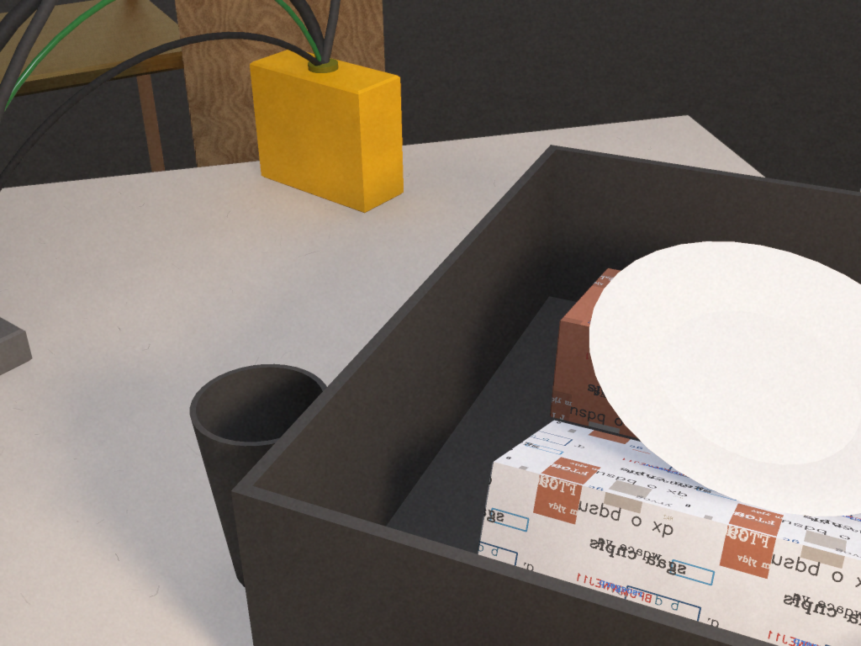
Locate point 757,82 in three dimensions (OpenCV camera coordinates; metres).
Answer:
(0.914, -0.672, 3.030)

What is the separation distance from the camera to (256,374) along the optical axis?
1.809ft

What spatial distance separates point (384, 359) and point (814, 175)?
7.112ft

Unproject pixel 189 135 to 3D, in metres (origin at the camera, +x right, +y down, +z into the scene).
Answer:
(-0.612, -0.477, 2.757)

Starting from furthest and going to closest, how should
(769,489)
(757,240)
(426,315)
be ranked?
1. (757,240)
2. (426,315)
3. (769,489)

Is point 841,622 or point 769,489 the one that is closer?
point 841,622

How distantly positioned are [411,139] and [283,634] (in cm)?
231.0

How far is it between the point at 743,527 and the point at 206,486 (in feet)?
1.047

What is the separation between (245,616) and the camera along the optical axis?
54.8 centimetres

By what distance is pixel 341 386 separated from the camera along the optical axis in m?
0.508

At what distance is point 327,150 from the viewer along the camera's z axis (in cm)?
93.6

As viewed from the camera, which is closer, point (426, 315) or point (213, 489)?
point (213, 489)

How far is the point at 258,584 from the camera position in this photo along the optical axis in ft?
1.537

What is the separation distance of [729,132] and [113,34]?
152.7cm

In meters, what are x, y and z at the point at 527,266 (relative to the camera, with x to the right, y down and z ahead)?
(0.066, -0.039, 0.742)

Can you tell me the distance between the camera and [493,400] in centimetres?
69.6

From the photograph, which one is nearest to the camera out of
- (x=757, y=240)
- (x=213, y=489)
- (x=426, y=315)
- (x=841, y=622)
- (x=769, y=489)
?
(x=841, y=622)

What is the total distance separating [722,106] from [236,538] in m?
2.580

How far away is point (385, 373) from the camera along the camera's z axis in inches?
21.75

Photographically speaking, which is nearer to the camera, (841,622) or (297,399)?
(841,622)

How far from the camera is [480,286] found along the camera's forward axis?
66.0 cm

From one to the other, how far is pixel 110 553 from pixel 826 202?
0.479 m

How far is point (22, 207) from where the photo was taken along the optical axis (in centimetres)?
96.4
